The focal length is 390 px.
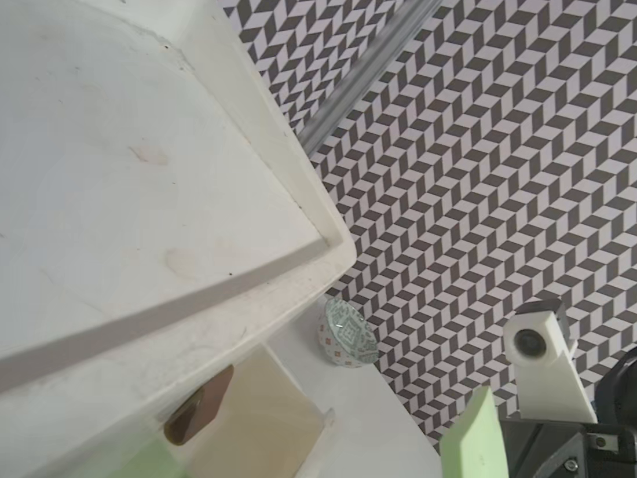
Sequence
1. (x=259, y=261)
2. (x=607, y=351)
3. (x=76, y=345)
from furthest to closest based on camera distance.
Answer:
(x=607, y=351) > (x=259, y=261) > (x=76, y=345)

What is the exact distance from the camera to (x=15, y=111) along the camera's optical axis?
14.6 cm

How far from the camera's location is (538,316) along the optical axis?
0.805ft

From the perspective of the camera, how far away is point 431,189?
693 millimetres

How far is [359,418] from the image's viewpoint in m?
0.571

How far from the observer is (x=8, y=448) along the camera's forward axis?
0.076 meters

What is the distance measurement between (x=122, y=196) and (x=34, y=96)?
42mm

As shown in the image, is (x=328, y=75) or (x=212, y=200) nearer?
(x=212, y=200)

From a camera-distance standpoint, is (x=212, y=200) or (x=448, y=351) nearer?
(x=212, y=200)

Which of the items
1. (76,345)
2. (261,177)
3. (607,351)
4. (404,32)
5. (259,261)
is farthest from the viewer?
(404,32)

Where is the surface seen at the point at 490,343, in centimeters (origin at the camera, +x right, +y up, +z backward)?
(31.4, -17.8, -66.1)

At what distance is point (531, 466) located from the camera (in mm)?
204

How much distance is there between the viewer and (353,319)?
651 millimetres

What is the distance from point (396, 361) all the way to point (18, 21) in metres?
0.694

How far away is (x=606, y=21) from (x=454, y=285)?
0.422 metres

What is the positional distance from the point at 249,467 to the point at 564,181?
0.603 m

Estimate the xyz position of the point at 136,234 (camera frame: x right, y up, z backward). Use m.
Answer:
(-0.063, 0.000, -0.148)

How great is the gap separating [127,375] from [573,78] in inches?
27.77

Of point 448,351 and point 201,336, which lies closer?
point 201,336

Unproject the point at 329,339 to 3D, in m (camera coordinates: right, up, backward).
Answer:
(0.019, -0.141, -0.556)

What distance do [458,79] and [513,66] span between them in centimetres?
8.3

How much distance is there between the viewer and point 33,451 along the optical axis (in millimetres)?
78

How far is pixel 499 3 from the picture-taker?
63.3cm
